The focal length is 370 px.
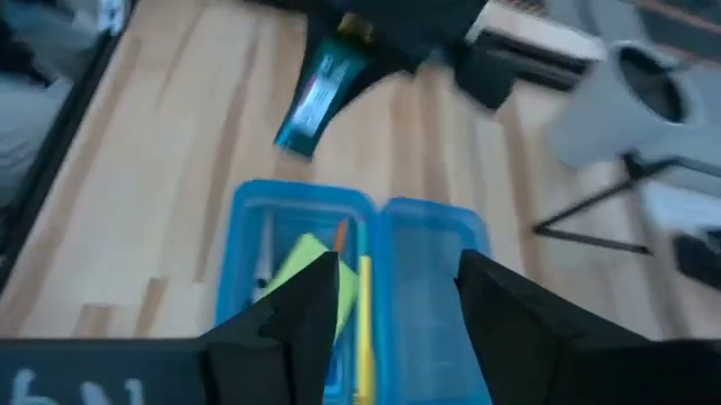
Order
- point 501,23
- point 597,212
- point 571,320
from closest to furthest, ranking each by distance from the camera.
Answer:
point 571,320, point 597,212, point 501,23

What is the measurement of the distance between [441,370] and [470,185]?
0.782ft

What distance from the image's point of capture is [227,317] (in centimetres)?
31.2

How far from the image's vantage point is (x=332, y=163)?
42.4cm

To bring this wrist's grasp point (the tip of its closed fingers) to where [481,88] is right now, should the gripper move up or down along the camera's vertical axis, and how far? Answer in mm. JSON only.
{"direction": "up", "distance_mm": 88}

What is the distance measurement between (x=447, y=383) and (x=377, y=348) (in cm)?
8.3

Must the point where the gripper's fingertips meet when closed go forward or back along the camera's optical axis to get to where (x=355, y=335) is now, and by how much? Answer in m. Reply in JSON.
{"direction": "forward", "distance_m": 0.231}

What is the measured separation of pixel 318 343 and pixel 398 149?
0.41m

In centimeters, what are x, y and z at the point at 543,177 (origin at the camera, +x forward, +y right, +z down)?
(54.0, 26.8, -4.1)

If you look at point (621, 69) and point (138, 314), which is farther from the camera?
point (621, 69)

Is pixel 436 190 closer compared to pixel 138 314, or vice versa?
pixel 138 314

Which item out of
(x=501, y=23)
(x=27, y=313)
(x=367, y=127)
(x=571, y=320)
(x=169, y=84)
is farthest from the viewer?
(x=501, y=23)

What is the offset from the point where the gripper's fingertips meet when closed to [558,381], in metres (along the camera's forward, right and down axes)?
(-0.049, 0.022, 0.011)

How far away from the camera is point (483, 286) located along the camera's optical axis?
8.7cm

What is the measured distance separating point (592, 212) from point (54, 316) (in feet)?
2.11

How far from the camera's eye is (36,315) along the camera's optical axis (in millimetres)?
279

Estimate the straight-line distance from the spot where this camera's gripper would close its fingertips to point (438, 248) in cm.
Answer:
32.2

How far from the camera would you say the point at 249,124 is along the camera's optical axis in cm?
41.2

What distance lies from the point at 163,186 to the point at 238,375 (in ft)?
1.18

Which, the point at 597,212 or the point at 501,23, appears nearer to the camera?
the point at 597,212

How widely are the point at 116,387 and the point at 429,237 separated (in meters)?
0.40

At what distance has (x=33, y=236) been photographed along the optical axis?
0.30 m

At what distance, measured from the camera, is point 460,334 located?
1.254ft

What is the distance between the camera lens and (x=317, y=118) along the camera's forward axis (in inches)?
9.12

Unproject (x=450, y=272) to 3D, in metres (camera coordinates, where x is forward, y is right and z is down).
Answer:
(0.412, 0.099, 0.077)

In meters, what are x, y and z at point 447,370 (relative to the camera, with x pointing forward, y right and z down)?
(0.361, 0.085, 0.165)

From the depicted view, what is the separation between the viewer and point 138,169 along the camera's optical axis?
1.153 feet
